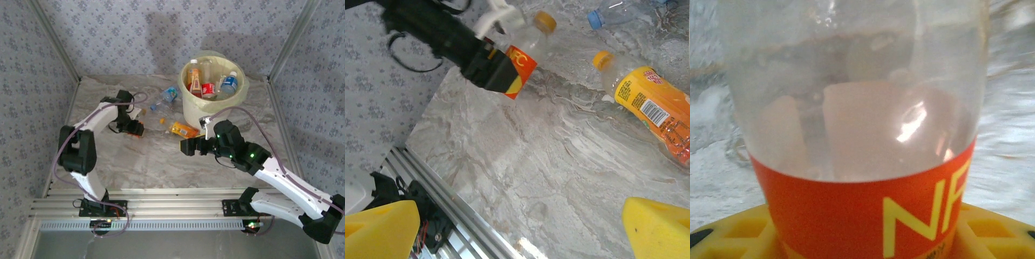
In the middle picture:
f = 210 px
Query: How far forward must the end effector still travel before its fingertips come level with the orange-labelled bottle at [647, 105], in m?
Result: ~0.177 metres.
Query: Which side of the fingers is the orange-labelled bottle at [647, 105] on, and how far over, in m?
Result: 0.160 metres to the right.
